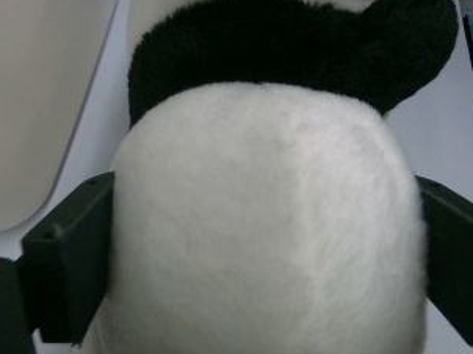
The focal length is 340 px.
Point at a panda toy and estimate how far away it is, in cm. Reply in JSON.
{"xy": [267, 265], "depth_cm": 6.5}
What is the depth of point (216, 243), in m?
0.07
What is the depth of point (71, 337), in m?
0.07
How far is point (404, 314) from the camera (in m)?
0.07
